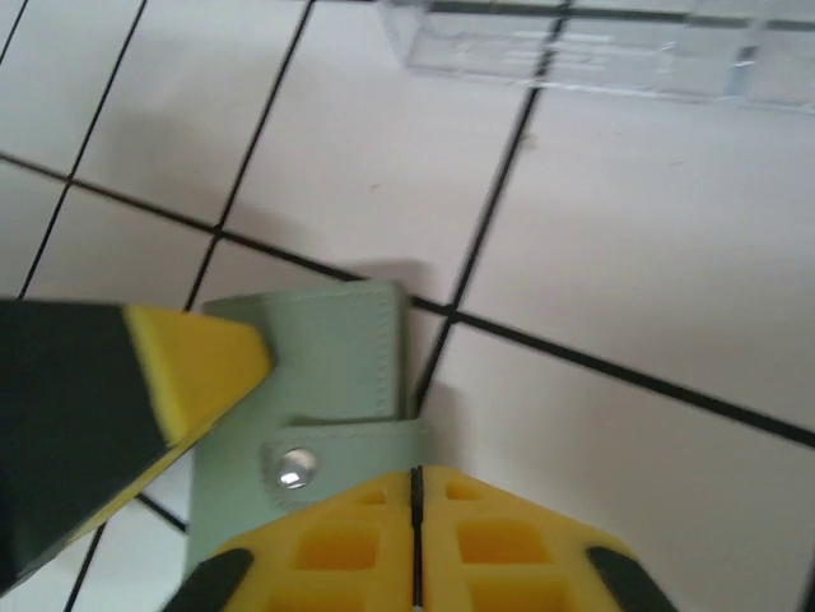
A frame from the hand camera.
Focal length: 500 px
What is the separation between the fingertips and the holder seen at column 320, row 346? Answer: I'd put it at 6.5 cm.
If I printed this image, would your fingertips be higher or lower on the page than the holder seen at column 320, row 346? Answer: The fingertips are lower in the image.
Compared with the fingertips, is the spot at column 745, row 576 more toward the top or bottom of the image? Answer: The spot at column 745, row 576 is closer to the bottom edge than the fingertips.
